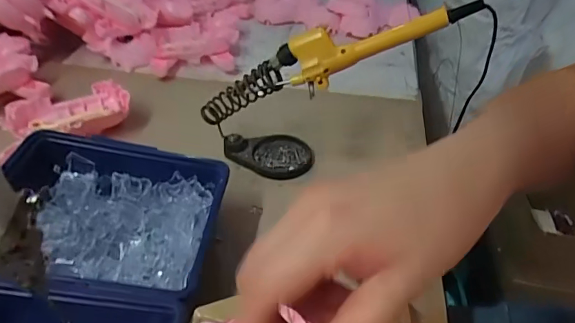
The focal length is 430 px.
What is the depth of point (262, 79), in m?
0.401
